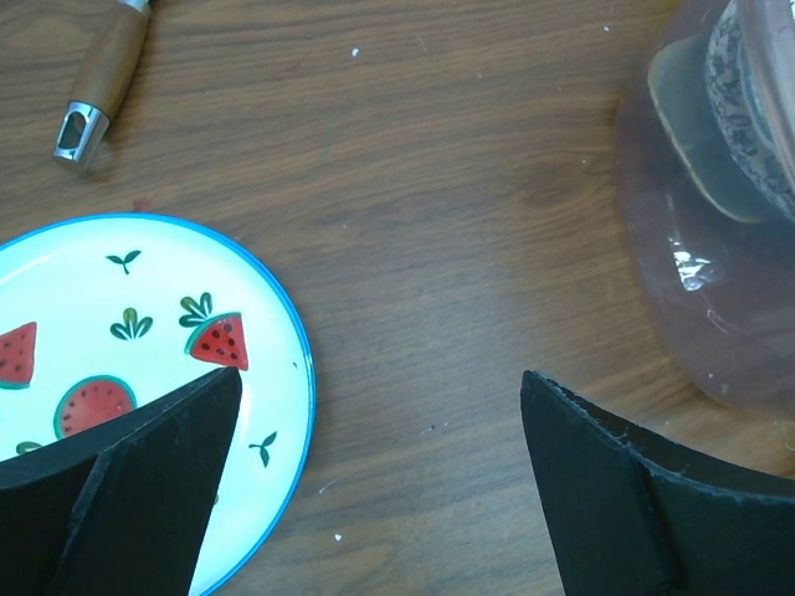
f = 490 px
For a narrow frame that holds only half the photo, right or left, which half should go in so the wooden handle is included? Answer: left
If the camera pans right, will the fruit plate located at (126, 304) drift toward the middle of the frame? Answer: no
